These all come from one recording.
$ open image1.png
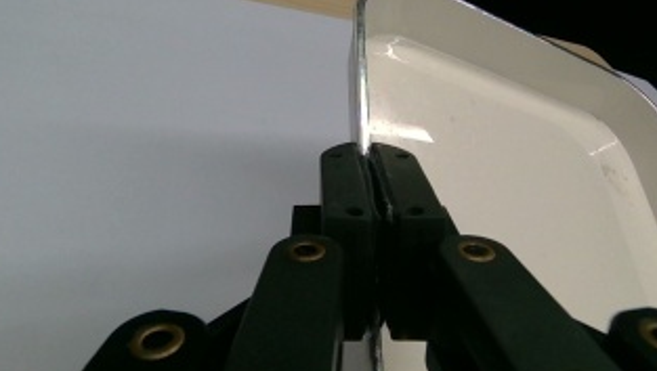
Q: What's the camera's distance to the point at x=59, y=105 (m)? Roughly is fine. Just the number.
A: 0.22
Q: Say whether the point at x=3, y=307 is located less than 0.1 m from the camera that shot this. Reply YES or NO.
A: NO
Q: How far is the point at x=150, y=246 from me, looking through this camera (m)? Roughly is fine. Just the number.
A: 0.19
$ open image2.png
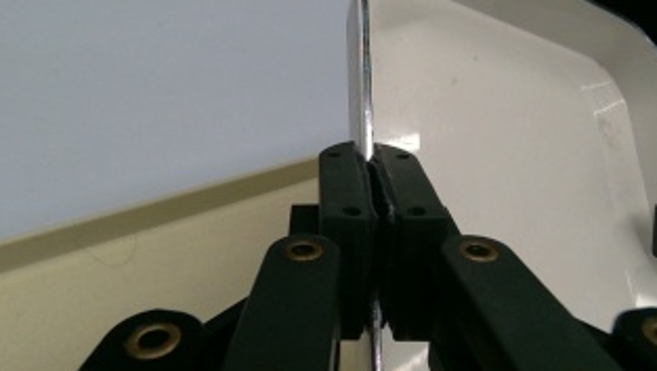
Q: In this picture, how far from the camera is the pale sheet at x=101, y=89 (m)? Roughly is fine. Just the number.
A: 0.27
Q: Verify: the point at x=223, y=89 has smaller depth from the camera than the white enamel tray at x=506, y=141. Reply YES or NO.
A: NO
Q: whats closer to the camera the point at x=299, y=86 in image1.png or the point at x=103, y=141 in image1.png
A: point at x=103, y=141 in image1.png
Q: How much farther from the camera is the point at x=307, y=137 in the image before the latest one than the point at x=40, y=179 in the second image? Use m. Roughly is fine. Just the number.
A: 0.06
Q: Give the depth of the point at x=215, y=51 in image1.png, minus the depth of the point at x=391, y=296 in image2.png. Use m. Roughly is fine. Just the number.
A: 0.21
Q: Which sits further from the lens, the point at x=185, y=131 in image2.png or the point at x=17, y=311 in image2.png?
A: point at x=185, y=131 in image2.png
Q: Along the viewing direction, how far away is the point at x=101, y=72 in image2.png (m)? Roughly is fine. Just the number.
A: 0.28
